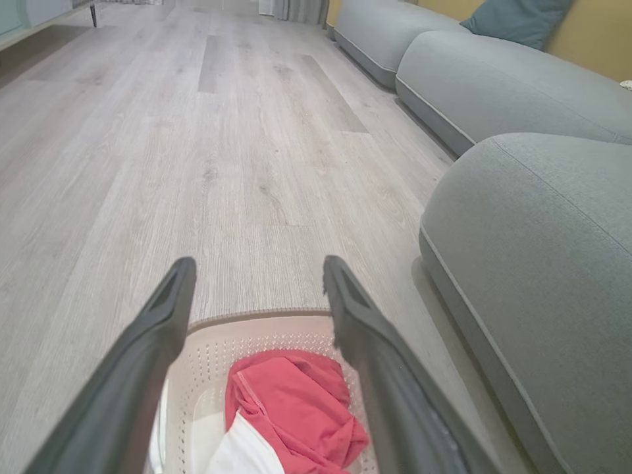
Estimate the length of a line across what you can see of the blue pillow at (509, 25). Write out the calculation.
Actual size ~ 43.1 cm
Opposite edges: (462, 25), (557, 25)
Size in pixels = 557 - 462 = 95 px
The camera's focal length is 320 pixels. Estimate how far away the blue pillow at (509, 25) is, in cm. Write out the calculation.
Depth = focal length * actual size / size in pixels = 320 * 43.1 / 95 = 145.2 cm
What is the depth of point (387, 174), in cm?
109.4
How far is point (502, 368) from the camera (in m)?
0.468
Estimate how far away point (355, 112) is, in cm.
149.5
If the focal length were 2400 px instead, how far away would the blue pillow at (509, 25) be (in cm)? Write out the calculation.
Depth = focal length * actual size / size in pixels = 2400 * 43.1 / 95 = 1088.8 cm
